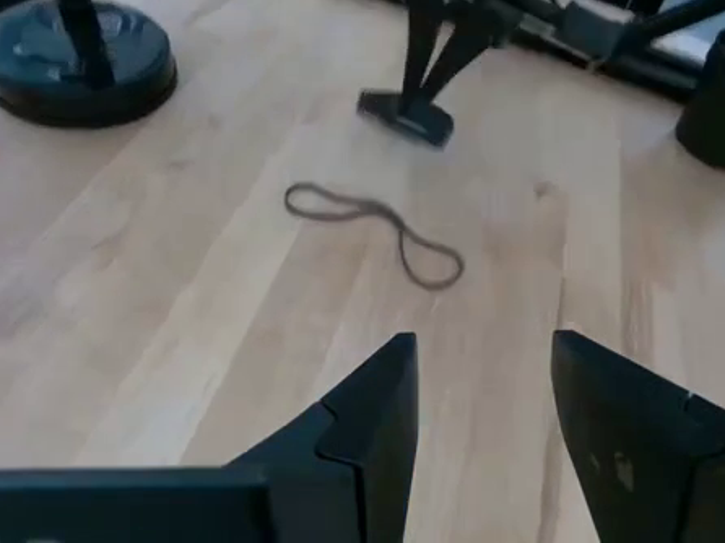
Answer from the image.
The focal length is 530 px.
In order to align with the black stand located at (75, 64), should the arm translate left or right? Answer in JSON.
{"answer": "left"}

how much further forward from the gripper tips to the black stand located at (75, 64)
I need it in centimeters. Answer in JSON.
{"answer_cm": 29.7}

